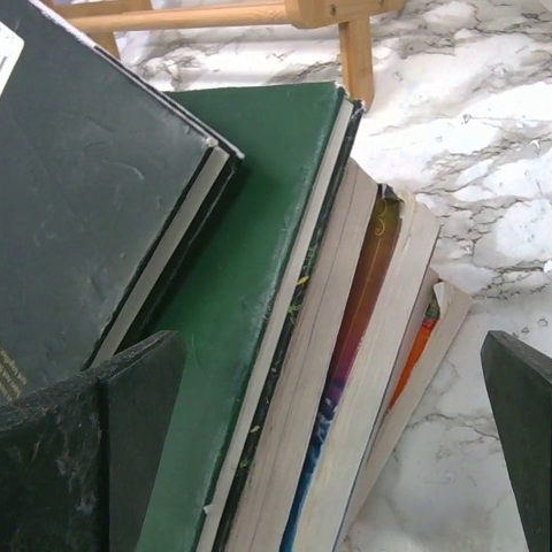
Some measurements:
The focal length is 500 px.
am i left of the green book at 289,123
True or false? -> false
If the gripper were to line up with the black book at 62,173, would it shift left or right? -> left
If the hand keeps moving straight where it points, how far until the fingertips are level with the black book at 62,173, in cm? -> 6.3 cm
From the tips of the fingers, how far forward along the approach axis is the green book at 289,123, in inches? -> 2.8 in
